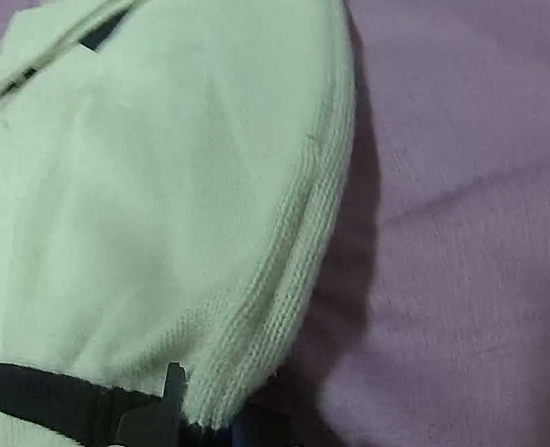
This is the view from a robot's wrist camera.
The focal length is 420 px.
The z-distance from the camera to the surface at <104, 39> is 0.264 m.
The distance between the camera and the surface at <514, 144> comes out to 0.111 m.
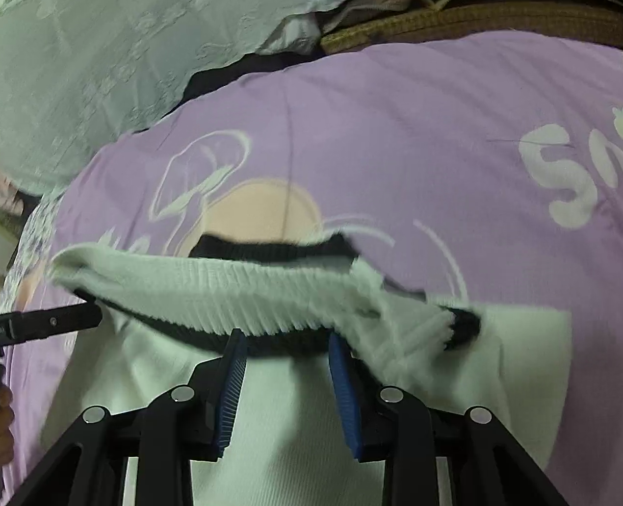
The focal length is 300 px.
The z-distance from the camera to the surface at <513, 85> is 0.169 m.
The distance between the camera and the surface at <288, 144> comes out to 0.273 m.
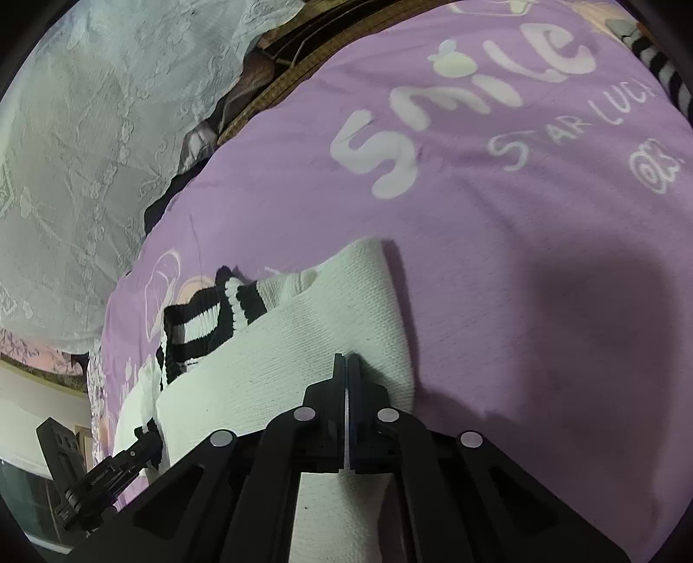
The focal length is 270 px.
The z-distance from the camera to the surface at <312, 462> is 0.066 m.
The distance between the camera and the surface at <241, 272> comes out to 0.205 m.
